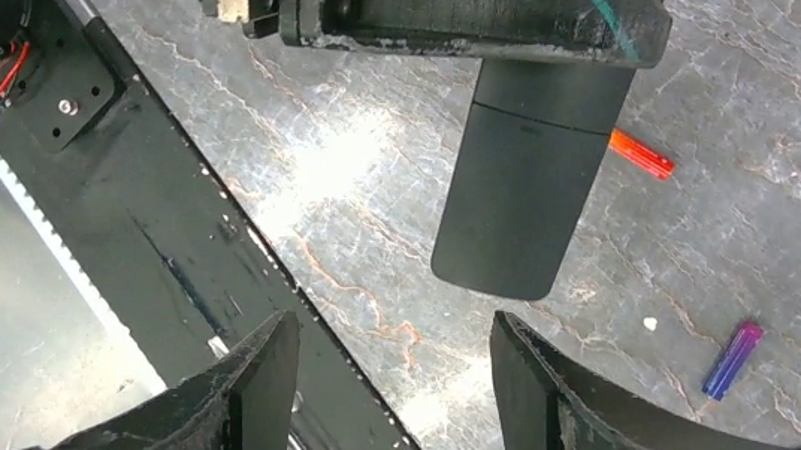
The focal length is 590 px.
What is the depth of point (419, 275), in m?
0.338
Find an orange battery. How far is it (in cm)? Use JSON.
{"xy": [628, 145], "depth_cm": 29.6}
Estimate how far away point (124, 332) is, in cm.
38.6
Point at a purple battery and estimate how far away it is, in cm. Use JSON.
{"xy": [750, 332], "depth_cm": 29.2}
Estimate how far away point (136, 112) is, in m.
0.368
